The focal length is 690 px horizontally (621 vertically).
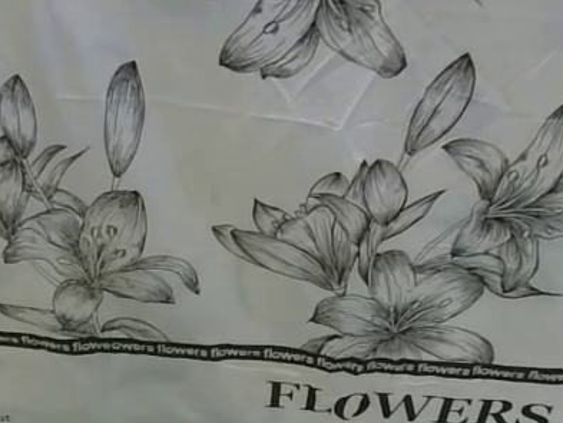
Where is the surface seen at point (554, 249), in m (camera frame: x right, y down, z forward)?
(0.238, 0.039, 0.625)

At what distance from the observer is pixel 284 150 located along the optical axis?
0.567 metres

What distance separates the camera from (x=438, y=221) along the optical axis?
1.991ft

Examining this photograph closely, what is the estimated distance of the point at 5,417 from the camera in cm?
72.1

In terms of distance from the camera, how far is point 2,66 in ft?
1.775

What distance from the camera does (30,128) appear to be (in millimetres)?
564

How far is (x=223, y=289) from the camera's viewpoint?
0.641 metres

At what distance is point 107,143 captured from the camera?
0.568 meters

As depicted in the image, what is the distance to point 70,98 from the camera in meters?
0.552

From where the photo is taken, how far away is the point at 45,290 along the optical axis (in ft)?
2.066
